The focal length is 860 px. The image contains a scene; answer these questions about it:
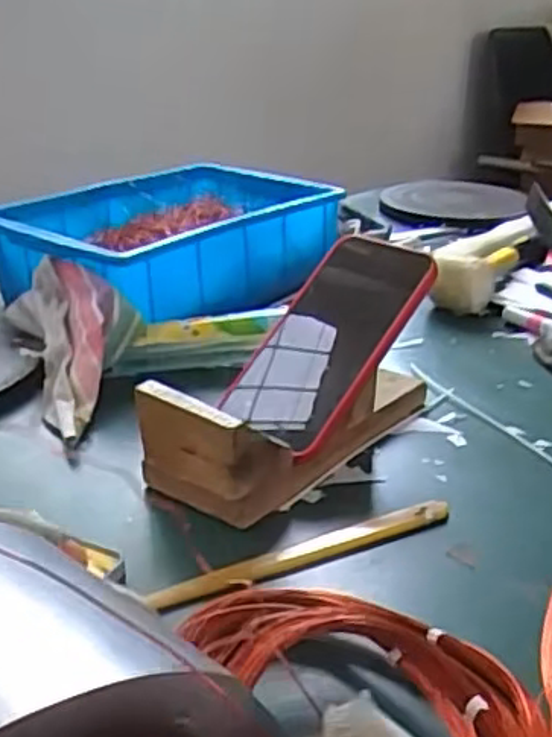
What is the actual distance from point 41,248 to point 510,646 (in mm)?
485

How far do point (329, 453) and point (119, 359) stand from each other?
207 millimetres

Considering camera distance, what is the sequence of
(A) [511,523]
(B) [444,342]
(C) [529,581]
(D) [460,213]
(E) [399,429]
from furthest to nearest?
(D) [460,213] > (B) [444,342] > (E) [399,429] > (A) [511,523] > (C) [529,581]

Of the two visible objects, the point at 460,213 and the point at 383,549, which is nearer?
the point at 383,549

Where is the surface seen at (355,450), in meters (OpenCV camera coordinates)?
(0.052, 0.054, 0.555)

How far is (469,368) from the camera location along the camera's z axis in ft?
2.24

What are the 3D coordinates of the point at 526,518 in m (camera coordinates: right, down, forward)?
(0.147, 0.088, 0.490)

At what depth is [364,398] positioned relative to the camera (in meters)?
0.56

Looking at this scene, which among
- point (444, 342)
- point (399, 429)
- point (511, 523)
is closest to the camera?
point (511, 523)

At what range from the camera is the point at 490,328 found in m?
0.76

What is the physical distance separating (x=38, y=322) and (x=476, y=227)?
0.54m

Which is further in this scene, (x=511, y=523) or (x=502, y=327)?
(x=502, y=327)

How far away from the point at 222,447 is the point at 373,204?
0.73 metres

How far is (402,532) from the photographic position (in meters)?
0.48

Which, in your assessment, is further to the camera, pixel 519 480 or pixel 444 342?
pixel 444 342

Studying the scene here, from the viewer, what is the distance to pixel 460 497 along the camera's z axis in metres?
0.51

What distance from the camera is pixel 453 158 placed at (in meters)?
2.08

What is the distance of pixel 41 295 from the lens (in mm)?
710

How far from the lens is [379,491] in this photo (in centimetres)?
52.6

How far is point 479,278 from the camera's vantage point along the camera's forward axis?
0.75 m

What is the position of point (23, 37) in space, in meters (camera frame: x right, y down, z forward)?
(-0.367, -0.483, 1.330)

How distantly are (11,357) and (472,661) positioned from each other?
0.43m

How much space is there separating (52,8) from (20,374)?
826 millimetres
